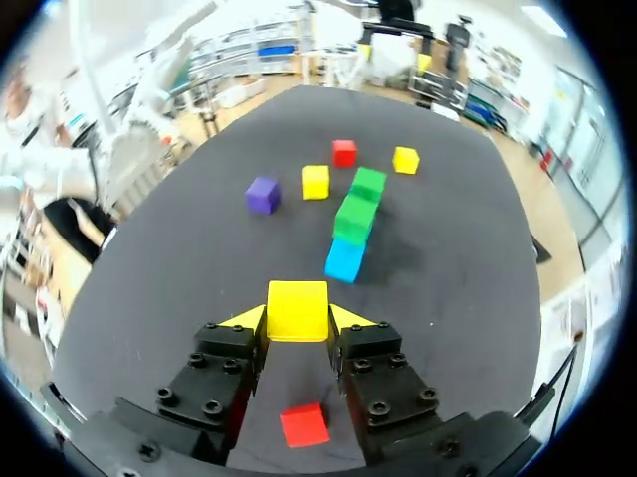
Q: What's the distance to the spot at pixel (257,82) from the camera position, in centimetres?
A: 263.2
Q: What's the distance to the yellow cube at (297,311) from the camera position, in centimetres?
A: 10.0
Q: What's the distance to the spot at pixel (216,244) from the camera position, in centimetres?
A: 23.4
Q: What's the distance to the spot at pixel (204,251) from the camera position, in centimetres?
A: 22.9
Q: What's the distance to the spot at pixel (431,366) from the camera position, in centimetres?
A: 14.2
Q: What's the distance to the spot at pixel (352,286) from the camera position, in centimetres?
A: 19.9
